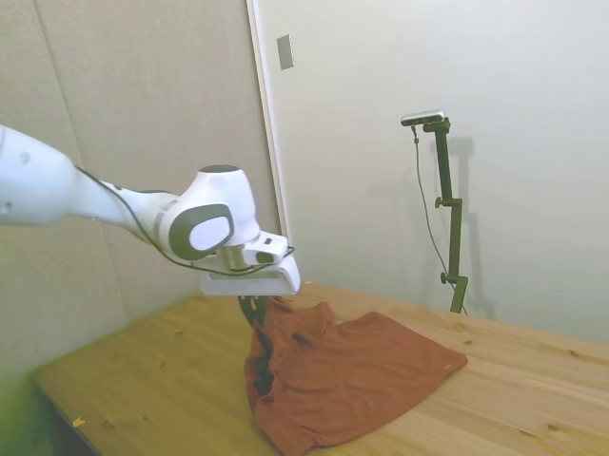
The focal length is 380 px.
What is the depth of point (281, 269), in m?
0.679
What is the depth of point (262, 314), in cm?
75.5
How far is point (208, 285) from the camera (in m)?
0.738
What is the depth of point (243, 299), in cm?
74.7
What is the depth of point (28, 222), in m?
0.437
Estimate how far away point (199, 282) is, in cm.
74.0
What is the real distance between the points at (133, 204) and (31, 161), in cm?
21.5
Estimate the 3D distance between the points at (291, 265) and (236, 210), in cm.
14.7
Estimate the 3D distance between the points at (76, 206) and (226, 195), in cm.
21.3
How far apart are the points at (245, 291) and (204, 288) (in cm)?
8.5
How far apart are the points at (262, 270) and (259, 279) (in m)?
0.021
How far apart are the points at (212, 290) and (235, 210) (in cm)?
19.8
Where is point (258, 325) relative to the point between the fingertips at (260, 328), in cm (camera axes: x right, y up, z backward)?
-0.2, 1.0, 1.7
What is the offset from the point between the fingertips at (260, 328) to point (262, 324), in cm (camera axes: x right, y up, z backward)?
0.6, 1.3, 2.1
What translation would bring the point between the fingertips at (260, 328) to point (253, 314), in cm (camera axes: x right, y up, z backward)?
-1.0, 3.4, 2.6
